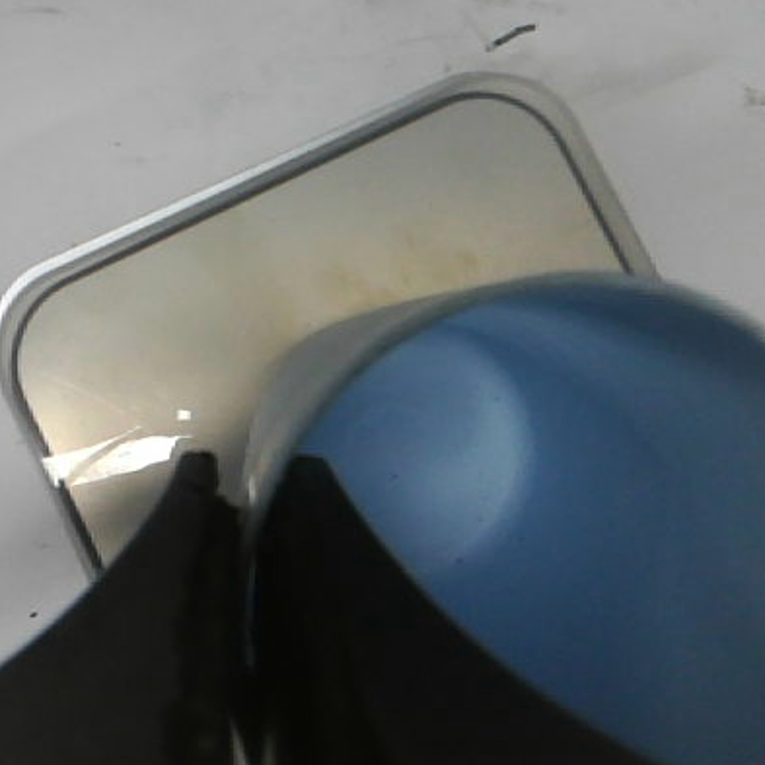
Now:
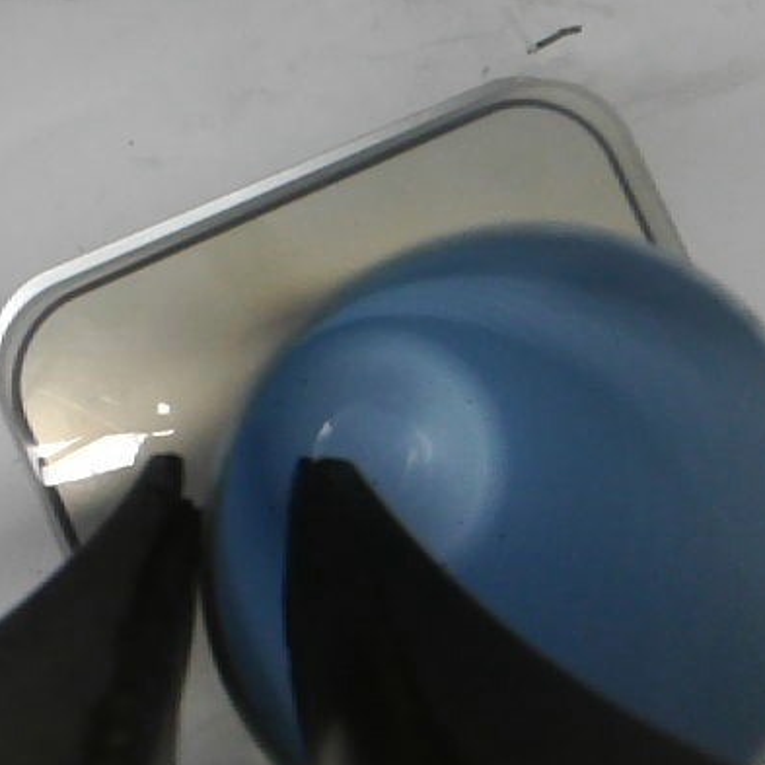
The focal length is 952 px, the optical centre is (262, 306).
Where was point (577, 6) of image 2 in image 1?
[531, 6]
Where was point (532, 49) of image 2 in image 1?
[490, 47]
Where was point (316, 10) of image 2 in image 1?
[287, 16]
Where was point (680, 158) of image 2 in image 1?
[632, 144]
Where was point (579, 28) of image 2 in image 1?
[533, 26]
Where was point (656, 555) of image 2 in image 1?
[599, 499]
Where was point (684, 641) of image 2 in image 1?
[623, 573]
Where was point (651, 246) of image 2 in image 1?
[597, 223]
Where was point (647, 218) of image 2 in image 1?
[598, 202]
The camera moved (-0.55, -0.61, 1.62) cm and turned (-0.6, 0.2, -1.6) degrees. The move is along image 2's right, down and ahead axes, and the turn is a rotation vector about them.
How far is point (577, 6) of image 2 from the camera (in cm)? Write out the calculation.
In image 1: (531, 6)
Lens distortion: small
Without the rotation = (531, 6) rotated by (0.6, -0.2, 1.6) degrees = (537, 3)
Shift in x = 537 - 577 = -40 px
Pixels from centre = 537 - 262 = 275 px
Depth = (focal length · move right - pixels from centre · move ahead) / shift = (952 · (-0.55) - 275 · 1.62) / (-40) = (-523.6 - 445.5) / (-40) = -969.1 / (-40) = 24.2 cm
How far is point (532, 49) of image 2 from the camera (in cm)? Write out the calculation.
In image 1: (490, 47)
Lens distortion: small
Without the rotation = (490, 47) rotated by (0.6, -0.2, 1.6) degrees = (494, 43)
Shift in x = 494 - 532 = -38 px
Pixels from centre = 494 - 262 = 232 px
Depth = (focal length · move right - pixels from centre · move ahead) / shift = (952 · (-0.55) - 232 · 1.62) / (-38) = (-523.6 - 375.84) / (-38) = -899.44 / (-38) = 23.7 cm
